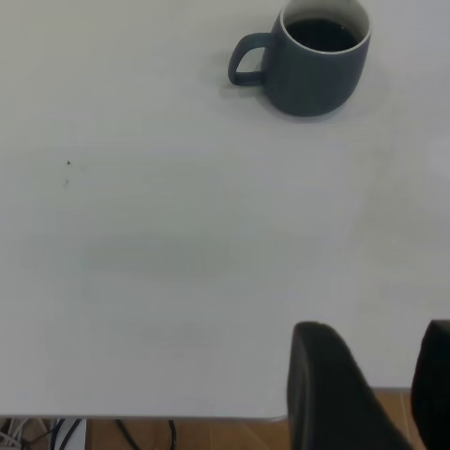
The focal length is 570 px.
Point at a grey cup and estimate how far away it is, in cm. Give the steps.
Pixel: (318, 58)
Endpoints: (231, 58), (366, 58)
Apparent size = 366 − 231 = 135 px
Physical size ≈ 12.1 cm
Depth = focal length × physical size / apparent size = 570 × 12.1 / 135 = 51.1 cm
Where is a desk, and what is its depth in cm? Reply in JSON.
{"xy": [85, 282], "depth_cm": 50.4}
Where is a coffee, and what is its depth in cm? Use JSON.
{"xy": [321, 35], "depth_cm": 56.6}
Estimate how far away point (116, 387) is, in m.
0.463
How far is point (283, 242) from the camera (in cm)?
51.3
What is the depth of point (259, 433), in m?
1.244
